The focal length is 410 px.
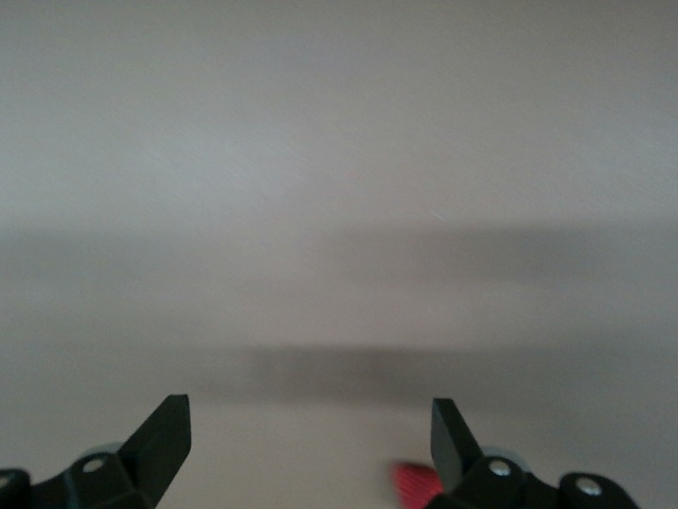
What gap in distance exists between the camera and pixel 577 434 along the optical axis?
23.0cm

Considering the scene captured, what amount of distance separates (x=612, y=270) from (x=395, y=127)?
0.139 meters

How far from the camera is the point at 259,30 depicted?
22.1cm

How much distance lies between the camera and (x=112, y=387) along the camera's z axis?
10.27 inches

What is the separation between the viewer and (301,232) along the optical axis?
0.766 ft

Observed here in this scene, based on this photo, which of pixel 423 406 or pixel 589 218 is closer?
pixel 589 218

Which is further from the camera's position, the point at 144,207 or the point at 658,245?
the point at 144,207

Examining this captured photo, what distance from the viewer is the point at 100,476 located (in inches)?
3.98

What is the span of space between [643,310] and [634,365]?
0.102ft

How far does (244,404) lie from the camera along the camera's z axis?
0.252 metres

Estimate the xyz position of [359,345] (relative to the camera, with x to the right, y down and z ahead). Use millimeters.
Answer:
(10, 52, 238)

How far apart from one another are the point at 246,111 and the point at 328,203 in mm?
69

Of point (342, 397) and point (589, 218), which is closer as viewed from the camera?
point (589, 218)

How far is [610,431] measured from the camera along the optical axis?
228 mm

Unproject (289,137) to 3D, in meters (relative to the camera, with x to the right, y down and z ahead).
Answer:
(-0.029, -0.066, 0.227)

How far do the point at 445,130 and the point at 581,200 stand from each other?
0.080 meters

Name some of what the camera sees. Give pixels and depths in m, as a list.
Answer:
- red berry [413,483]: 0.231 m

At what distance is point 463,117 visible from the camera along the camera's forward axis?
215mm
